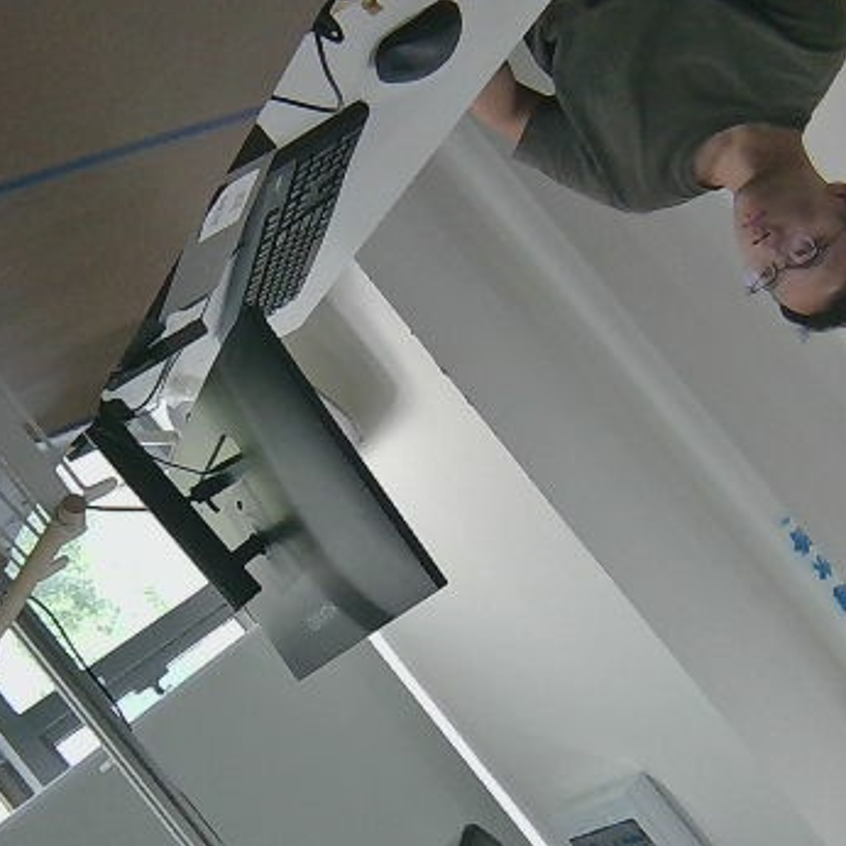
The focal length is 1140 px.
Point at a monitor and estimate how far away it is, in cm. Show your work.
Location: (299, 519)
Endpoints: (195, 401), (359, 639)
Size in the image = √((359 - 195)² + (639 - 401)²) = 289 px
True size ≈ 31.1 cm
Depth = focal length · true size / size in the image = 1140 · 31.1 / 289 = 122.7 cm
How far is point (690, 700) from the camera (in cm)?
242.0
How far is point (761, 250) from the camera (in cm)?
169.6
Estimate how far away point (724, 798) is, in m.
2.502
